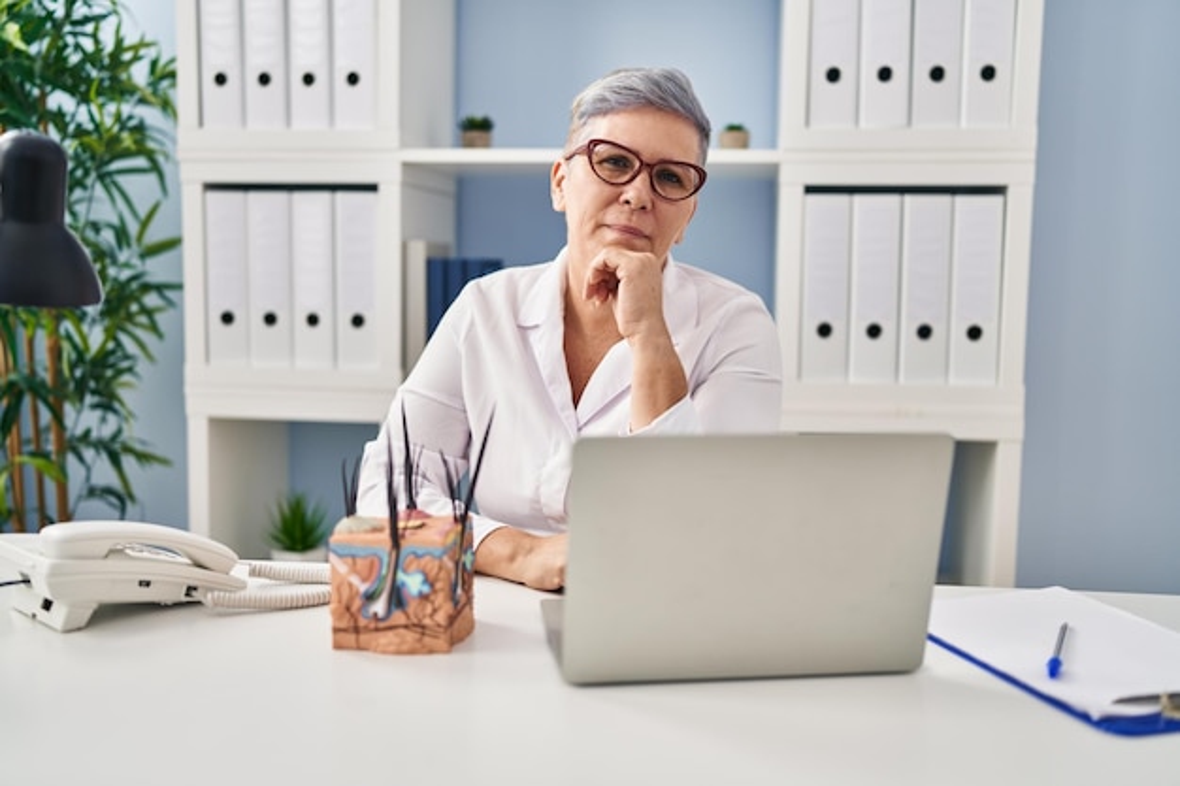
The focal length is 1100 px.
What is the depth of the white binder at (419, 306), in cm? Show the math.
Edges: (411, 239), (409, 372)
Physical size ≈ 27.0 cm
Size in pixels = √((411 − 409)² + (372 − 239)²) = 133 px
Distance = focal length × physical size / size in pixels = 1100 × 27.0 / 133 = 223.3 cm
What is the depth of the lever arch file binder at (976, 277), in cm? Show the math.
Edges: (979, 195), (973, 384)
Physical size ≈ 35.7 cm
Size in pixels = √((979 − 973)² + (384 − 195)²) = 189 px
Distance = focal length × physical size / size in pixels = 1100 × 35.7 / 189 = 207.8 cm
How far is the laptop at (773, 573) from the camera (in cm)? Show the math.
Edges: (540, 604), (932, 596)
Physical size ≈ 31.7 cm
Size in pixels = √((932 − 540)² + (604 − 596)²) = 392 px
Distance = focal length × physical size / size in pixels = 1100 × 31.7 / 392 = 89.0 cm
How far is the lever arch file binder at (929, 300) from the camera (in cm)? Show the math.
Edges: (929, 195), (922, 383)
Physical size ≈ 35.5 cm
Size in pixels = √((929 − 922)² + (383 − 195)²) = 188 px
Distance = focal length × physical size / size in pixels = 1100 × 35.5 / 188 = 207.7 cm
